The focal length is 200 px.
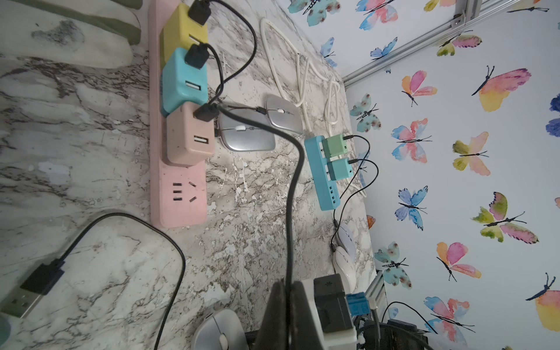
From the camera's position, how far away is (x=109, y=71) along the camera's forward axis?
7.02 inches

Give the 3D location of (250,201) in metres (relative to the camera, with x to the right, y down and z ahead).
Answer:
(-0.047, 0.031, 0.286)

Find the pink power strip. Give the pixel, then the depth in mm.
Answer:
[181,199], 183 mm

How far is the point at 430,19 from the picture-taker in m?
0.616

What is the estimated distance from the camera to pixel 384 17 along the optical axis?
0.586 meters

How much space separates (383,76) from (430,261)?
0.659 metres

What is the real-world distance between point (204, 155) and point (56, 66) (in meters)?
0.128

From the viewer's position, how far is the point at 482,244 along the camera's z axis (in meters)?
0.591

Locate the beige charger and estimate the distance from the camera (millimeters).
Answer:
(189, 136), 152 millimeters

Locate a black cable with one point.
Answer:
(292, 194)

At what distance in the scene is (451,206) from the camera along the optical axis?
639mm

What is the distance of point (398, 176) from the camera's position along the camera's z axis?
28.84 inches

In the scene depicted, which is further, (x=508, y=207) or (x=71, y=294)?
(x=508, y=207)

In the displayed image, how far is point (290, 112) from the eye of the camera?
0.376 metres

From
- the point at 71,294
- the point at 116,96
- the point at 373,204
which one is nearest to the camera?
the point at 71,294

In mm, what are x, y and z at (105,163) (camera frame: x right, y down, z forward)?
(-149, -12, 165)

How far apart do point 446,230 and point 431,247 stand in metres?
0.070

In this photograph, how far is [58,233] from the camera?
13.8 cm

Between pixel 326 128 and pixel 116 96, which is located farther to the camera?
pixel 326 128

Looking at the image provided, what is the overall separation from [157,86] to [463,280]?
2.929ft
